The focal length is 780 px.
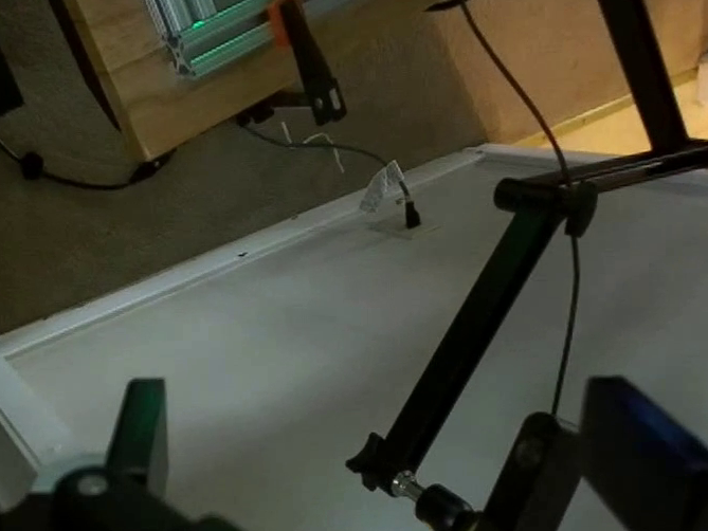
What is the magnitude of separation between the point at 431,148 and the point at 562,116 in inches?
13.92

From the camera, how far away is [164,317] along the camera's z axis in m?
1.273

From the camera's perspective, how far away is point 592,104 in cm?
192.0

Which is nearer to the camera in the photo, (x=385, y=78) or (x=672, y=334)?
(x=672, y=334)

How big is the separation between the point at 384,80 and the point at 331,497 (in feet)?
3.367

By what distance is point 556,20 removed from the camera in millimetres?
1799

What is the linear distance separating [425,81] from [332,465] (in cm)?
104.0

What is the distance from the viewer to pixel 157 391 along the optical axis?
5.75 inches

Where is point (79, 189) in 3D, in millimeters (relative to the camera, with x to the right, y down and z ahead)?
(-482, -135, 1321)

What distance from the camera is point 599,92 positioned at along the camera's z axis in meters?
1.924

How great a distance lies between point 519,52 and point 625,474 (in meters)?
1.711

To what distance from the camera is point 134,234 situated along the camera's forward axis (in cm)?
140.1

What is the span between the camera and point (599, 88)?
1922 millimetres

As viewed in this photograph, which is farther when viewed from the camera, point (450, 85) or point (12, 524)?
point (450, 85)

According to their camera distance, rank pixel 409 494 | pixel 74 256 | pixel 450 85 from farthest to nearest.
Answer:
pixel 450 85, pixel 74 256, pixel 409 494

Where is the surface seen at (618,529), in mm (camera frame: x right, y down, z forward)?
(225, 229, 706)

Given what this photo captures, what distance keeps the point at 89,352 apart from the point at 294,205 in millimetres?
559

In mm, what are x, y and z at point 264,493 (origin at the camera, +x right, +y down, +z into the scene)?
(-96, 243, 810)

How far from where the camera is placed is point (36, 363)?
1177 mm

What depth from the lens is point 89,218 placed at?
134.2cm

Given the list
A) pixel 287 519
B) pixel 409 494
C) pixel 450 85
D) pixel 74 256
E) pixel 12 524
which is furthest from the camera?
pixel 450 85

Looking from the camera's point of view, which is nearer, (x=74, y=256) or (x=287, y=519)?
(x=287, y=519)

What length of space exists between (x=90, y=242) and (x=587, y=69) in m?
1.194
